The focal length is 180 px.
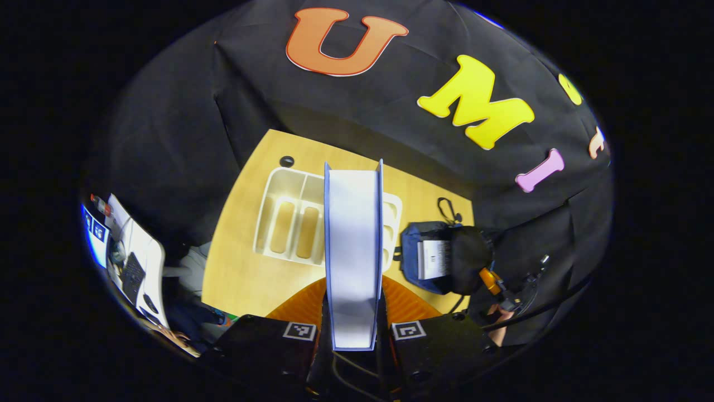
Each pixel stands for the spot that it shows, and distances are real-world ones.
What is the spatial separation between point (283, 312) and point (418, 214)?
70.8cm

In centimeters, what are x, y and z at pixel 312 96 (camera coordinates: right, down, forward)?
(-13.5, -37.3, 44.2)

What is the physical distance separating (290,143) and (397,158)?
0.44 meters

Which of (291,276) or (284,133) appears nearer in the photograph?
(291,276)

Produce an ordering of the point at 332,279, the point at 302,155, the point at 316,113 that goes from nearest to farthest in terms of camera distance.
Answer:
the point at 332,279
the point at 316,113
the point at 302,155

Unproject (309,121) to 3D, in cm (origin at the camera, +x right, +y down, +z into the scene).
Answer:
(-16.7, -32.8, 55.8)

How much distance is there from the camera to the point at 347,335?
0.11m

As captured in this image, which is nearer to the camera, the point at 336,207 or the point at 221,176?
the point at 336,207

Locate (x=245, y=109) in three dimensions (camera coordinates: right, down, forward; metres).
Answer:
(-0.421, -0.403, 0.486)

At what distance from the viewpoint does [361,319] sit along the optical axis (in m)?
0.11

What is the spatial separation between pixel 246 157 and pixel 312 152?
17.42 inches

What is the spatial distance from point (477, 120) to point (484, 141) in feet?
0.36

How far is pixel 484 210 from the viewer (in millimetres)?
727

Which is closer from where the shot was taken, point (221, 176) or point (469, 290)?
point (469, 290)

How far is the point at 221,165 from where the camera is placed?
0.68 m

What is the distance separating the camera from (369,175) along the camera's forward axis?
11.8 centimetres

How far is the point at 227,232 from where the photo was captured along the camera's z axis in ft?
1.37

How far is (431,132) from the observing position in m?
0.52

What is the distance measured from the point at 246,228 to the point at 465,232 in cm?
72.4

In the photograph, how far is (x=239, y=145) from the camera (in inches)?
27.55

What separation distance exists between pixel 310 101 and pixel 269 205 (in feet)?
1.26

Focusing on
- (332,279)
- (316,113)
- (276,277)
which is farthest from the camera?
(316,113)

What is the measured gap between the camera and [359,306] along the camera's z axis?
10.8cm
